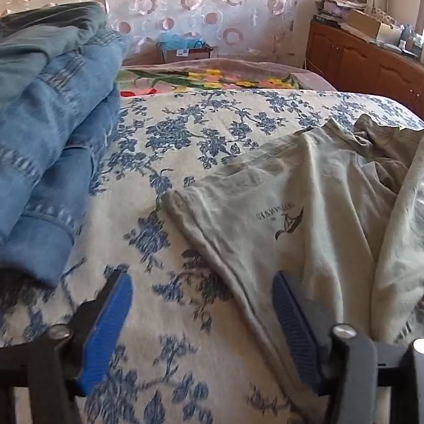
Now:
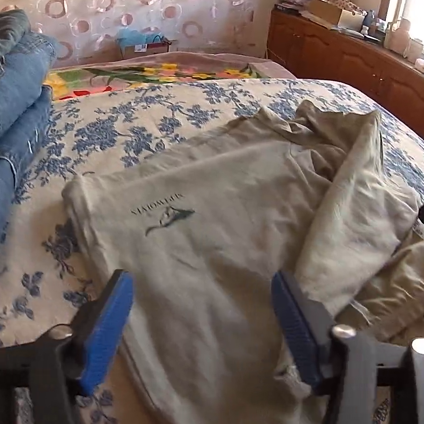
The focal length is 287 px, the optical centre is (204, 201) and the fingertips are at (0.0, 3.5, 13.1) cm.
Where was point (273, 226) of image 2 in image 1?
[349, 230]
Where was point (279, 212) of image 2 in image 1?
[352, 218]
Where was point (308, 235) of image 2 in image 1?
[385, 237]
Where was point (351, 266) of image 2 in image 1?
[419, 266]
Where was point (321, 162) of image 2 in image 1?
[383, 173]
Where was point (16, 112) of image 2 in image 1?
[94, 103]
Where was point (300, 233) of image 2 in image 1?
[373, 236]
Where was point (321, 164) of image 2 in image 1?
[384, 175]
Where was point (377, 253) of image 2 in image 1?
out of view
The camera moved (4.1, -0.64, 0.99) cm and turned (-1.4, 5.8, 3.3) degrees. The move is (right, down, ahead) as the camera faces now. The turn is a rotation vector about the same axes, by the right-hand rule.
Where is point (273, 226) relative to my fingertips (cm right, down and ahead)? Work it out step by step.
Same point in image 1: (349, 230)
Lens distortion: too large to triangulate
Depth ~ 19.3 cm
Right of the camera ~ 4.8 cm
Down from the camera ~ 1.7 cm
Offset = (right, down, depth) - fingertips = (4.8, 1.7, 19.3) - (0.0, 3.5, 13.1) = (4.8, -1.8, 6.2) cm
Between the fingers? no
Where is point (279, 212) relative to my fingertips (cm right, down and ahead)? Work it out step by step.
Same point in image 1: (352, 218)
Lens distortion: too large to triangulate
Depth ~ 20.2 cm
Right of the camera ~ 5.4 cm
Down from the camera ~ 0.9 cm
Offset = (right, down, depth) - fingertips = (5.4, 0.9, 20.2) - (0.0, 3.5, 13.1) = (5.4, -2.6, 7.1) cm
Between the fingers? no
